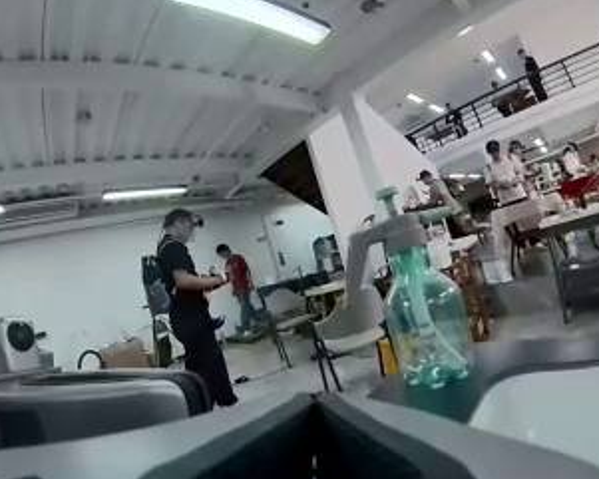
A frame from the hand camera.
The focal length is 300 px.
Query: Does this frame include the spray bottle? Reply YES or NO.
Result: YES
